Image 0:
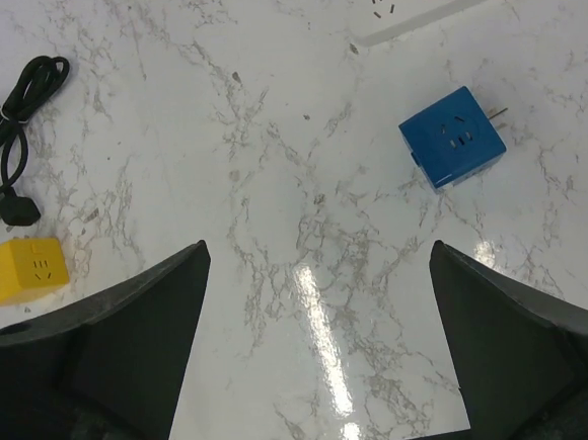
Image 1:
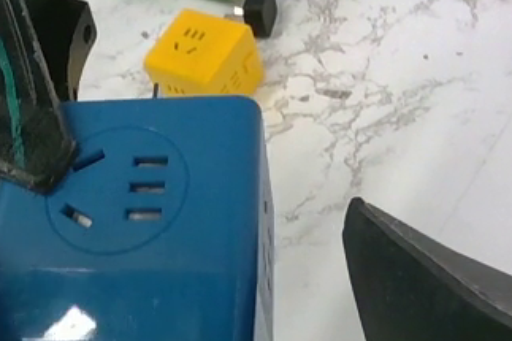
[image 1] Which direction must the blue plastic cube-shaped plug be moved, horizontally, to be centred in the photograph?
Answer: right
